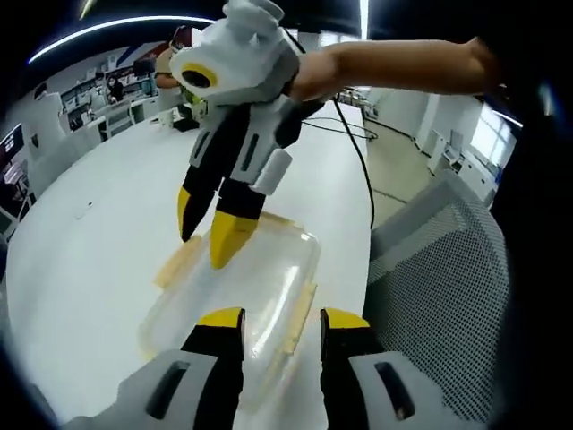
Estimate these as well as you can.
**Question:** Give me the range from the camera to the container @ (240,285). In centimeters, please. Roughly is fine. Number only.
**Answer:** 21

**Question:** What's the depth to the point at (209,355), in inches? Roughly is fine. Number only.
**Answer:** 2

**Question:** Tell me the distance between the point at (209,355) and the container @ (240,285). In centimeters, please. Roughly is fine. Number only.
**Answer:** 16

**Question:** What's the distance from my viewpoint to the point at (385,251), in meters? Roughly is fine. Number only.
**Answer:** 0.27

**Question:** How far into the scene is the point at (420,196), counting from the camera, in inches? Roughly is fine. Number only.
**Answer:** 9

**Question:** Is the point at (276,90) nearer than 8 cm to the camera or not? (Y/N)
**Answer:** N.

